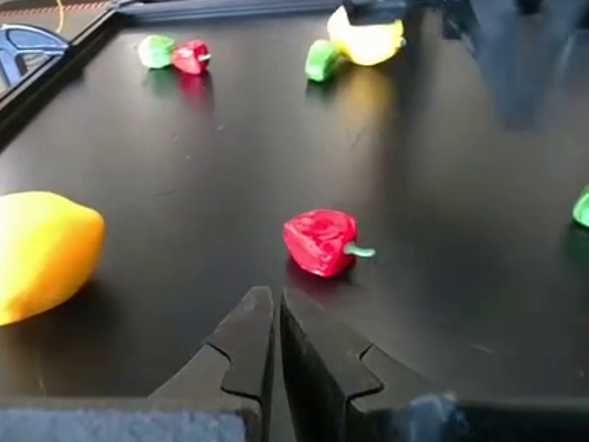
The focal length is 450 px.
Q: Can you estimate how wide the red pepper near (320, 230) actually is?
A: 0.033 meters
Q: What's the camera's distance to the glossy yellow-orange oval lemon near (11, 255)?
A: 0.191 meters
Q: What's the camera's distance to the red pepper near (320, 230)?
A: 0.213 meters
